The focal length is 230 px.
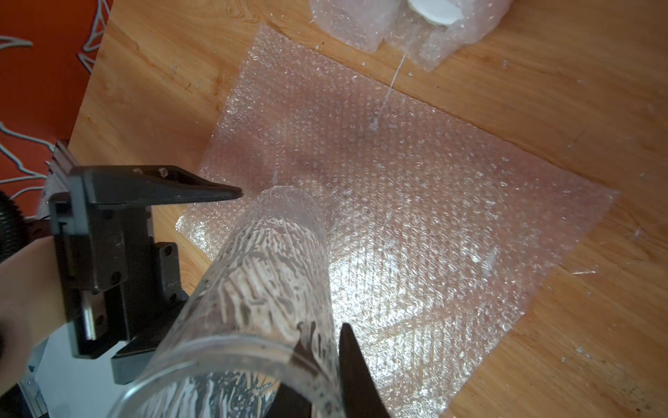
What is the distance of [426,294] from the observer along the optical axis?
0.244 m

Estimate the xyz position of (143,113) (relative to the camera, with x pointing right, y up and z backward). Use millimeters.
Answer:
(-320, 147, -409)

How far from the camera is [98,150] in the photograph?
459mm

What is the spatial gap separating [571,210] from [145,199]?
0.338 metres

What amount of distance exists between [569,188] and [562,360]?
139 millimetres

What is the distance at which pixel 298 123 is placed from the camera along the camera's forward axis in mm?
298

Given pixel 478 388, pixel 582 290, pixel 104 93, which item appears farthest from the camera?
pixel 104 93

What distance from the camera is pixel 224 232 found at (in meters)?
0.340

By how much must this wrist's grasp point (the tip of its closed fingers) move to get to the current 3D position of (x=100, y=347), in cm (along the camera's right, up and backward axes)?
(-15.9, -4.3, -6.9)

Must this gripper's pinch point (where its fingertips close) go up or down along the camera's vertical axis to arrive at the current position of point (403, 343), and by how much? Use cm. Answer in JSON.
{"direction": "down", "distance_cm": 8.9}

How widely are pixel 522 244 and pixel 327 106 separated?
23.9cm

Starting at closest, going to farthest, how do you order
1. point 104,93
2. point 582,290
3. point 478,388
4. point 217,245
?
point 582,290 → point 478,388 → point 217,245 → point 104,93

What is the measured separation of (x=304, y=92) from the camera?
294 millimetres

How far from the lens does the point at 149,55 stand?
0.404 metres

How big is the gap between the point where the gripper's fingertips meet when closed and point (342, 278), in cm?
18.4

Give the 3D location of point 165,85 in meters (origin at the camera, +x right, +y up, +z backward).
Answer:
(-0.269, 0.184, -0.389)

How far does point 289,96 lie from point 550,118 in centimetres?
27.1

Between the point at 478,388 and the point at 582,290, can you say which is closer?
the point at 582,290

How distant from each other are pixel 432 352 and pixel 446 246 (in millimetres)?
104

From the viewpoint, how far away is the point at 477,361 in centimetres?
22.7

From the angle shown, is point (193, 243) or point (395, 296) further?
point (193, 243)

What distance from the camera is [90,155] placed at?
0.470 meters

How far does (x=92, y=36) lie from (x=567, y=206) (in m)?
0.816

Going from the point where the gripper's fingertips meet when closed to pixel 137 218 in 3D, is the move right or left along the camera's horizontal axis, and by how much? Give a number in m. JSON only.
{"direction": "left", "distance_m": 0.145}

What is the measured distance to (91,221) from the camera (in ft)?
0.485

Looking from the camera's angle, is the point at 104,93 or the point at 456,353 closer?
the point at 456,353

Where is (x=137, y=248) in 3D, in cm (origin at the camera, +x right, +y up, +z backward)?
(-14.4, -3.2, -17.8)
